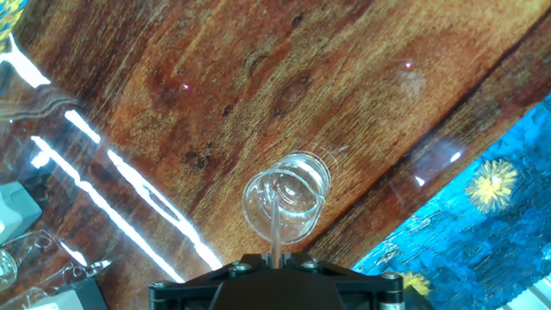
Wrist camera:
**In terms of depth, which comes first from the camera: the spot at 442,105 or the spot at 169,163?**
The spot at 442,105

**In terms of depth, which comes first from the camera: the spot at 518,48 or the spot at 114,262?**
The spot at 518,48

**In terms of depth, which comes first from the camera: the spot at 33,176 or the spot at 253,29?**
The spot at 253,29

**Is the spot at 168,178 less than 100 centimetres out from the lens?**
Yes

**Determine the distance from the spot at 518,48 to the spot at 33,176. Answer in centimeters.**
72.8 centimetres

**Estimate how far the spot at 114,262 lies from the spot at 253,29 in the physical scene. Answer in centimeters.**
43.8 centimetres

**What's the length of the vector from the spot at 168,178 to the spot at 169,163, in centimeters?**
2.4 centimetres

